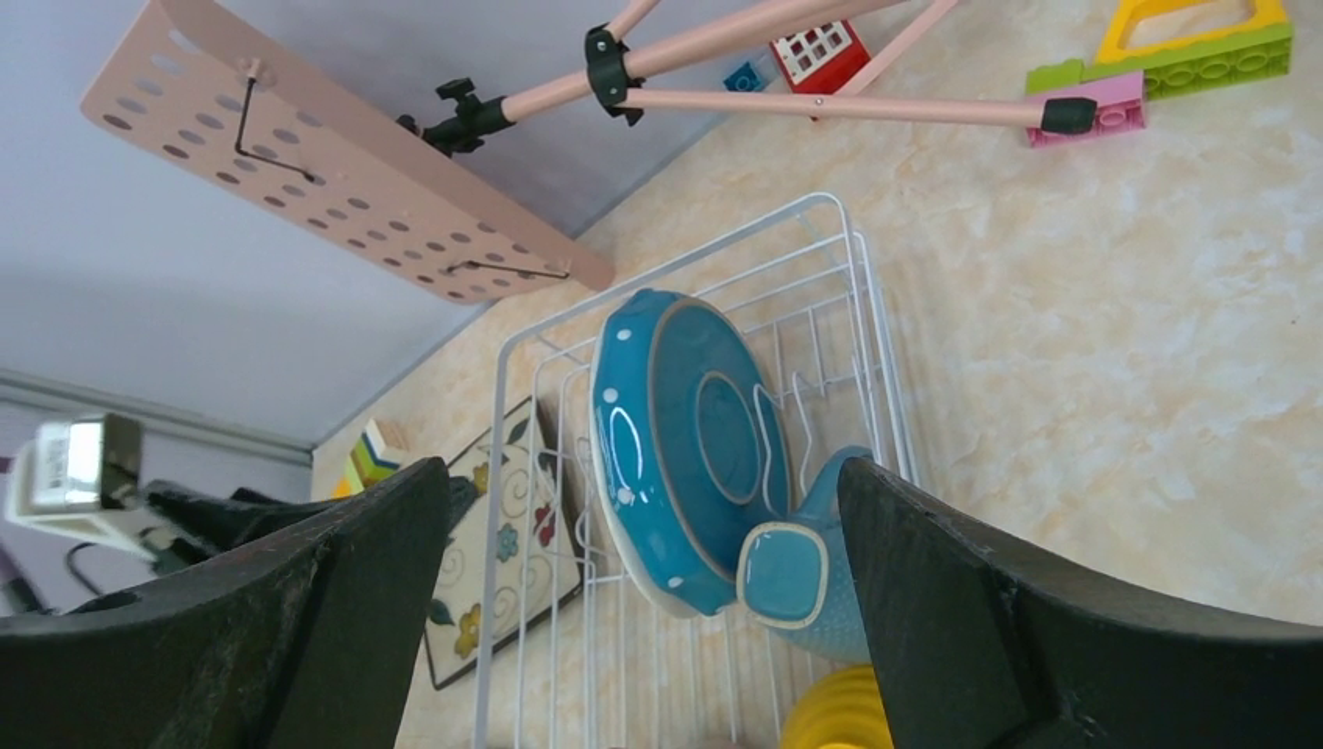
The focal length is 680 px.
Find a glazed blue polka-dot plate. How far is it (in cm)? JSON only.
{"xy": [691, 464], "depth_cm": 35.3}
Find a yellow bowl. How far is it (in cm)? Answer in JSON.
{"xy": [838, 718], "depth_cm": 35.4}
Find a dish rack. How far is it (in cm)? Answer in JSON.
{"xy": [618, 678], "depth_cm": 52.5}
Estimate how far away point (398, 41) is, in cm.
54.4
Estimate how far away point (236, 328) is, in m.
0.794
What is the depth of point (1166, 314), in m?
0.374
